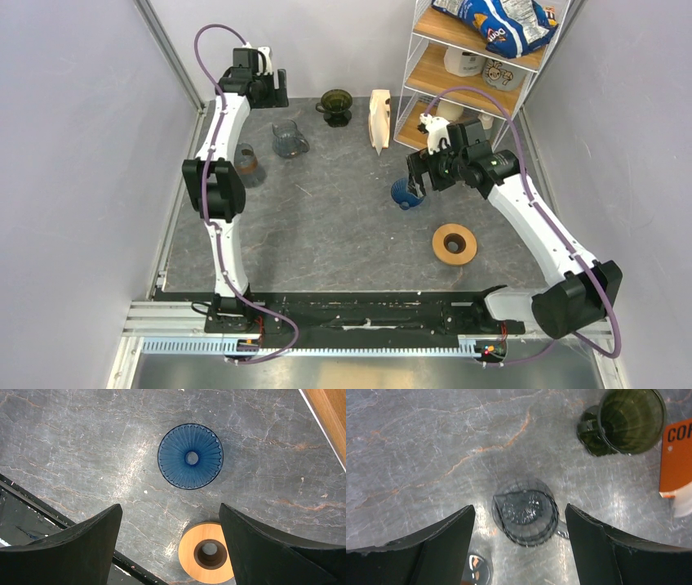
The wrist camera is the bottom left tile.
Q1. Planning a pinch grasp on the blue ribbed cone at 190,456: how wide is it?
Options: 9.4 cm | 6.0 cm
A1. 9.4 cm

